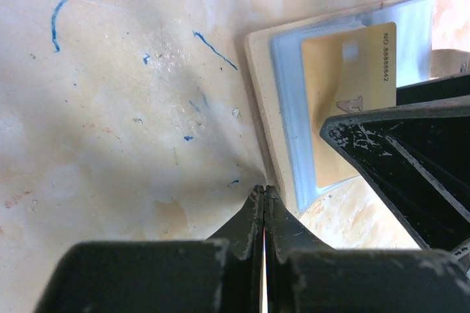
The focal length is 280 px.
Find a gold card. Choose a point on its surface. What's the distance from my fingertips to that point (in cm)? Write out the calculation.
Where the fingertips would meet: pixel (264, 193), depth ≈ 14.9 cm
Gold card: pixel (348, 58), depth ≈ 14.5 cm
Ahead = object depth - fingertip depth = 14.5 - 14.9 = -0.4 cm
Right of the fingertips ≈ 4.4 cm
Down from the fingertips ≈ -7.0 cm
Total distance = √(ahead² + right² + down²) = √((-0.4)² + 4.4² + (-7.0)²) = 8.3 cm
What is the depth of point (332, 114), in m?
0.155
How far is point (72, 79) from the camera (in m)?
0.094
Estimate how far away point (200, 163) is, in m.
0.130
